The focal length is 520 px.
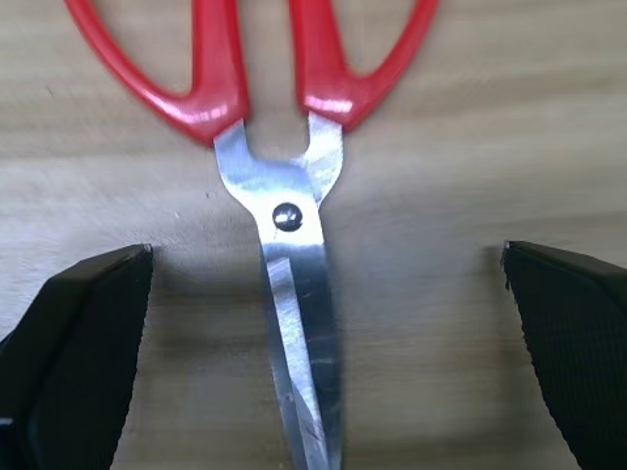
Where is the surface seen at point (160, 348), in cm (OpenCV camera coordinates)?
(-3.1, 2.3, 10.3)

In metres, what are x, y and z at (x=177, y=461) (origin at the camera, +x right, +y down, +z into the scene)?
(-0.027, 0.044, 0.101)

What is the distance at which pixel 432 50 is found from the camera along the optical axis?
112 mm

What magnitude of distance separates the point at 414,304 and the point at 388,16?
6.2 centimetres

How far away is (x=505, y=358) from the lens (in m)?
0.108

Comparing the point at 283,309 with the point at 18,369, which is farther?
the point at 283,309

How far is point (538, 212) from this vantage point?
4.39 inches

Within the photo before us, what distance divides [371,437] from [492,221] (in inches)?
2.00

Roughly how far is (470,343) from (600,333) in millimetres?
35

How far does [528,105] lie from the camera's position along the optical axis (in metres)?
0.113

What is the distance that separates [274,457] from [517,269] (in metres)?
0.059

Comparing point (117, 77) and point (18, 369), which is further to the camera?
point (117, 77)

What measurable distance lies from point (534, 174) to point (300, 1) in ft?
0.203

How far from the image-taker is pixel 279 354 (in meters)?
0.103

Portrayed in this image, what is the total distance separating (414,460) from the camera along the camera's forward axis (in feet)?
0.345

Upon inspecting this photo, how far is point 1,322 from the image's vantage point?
3.99 inches

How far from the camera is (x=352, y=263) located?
4.22 inches

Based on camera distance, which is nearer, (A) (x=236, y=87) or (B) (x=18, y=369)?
(B) (x=18, y=369)

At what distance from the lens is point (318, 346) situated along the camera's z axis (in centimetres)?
10.3

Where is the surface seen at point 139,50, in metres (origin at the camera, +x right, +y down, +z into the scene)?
(-0.037, -0.039, 0.106)

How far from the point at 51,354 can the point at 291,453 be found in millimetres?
57
